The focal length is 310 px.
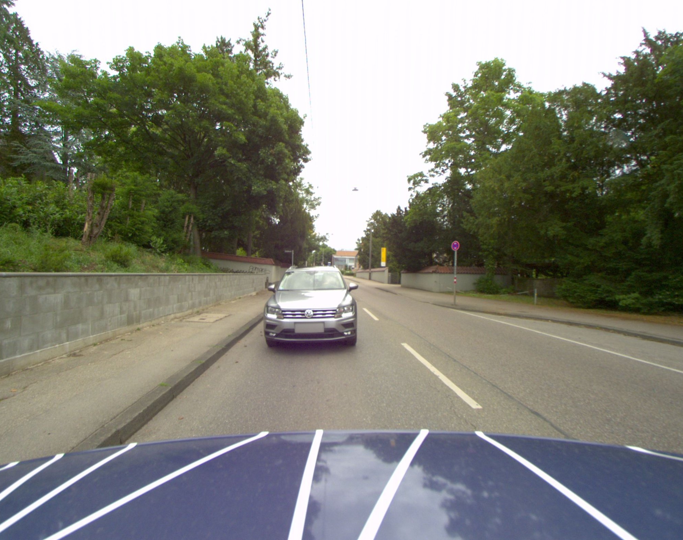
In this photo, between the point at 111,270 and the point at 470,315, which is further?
the point at 470,315

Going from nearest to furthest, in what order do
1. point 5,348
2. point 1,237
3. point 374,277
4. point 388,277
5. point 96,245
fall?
point 5,348, point 1,237, point 96,245, point 388,277, point 374,277

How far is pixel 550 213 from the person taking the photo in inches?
595

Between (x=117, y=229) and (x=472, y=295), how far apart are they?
2034 centimetres

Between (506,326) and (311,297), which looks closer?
(311,297)

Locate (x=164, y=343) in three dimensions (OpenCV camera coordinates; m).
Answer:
(-3.64, 1.51, 6.09)

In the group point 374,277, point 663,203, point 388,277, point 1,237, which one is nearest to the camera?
point 1,237

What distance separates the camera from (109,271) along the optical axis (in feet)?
24.6

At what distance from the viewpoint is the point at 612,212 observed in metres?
15.9

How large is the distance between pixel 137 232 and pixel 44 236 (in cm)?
314

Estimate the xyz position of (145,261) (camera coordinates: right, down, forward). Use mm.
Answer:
(-7139, -316, 10798)

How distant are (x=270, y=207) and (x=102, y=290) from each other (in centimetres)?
1366

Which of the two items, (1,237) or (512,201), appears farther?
(512,201)

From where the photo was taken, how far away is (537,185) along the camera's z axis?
45.0 feet

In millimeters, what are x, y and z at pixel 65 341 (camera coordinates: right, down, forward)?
(-4236, 1087, 4440)

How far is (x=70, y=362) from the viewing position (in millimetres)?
4527

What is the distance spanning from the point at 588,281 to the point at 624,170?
17.5 ft

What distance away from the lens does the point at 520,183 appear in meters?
13.6

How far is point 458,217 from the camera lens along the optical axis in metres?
28.4

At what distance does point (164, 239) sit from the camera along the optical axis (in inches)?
487

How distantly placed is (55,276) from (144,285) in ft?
4.98

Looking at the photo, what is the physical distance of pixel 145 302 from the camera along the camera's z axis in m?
6.59

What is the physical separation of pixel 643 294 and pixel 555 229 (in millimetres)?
3800
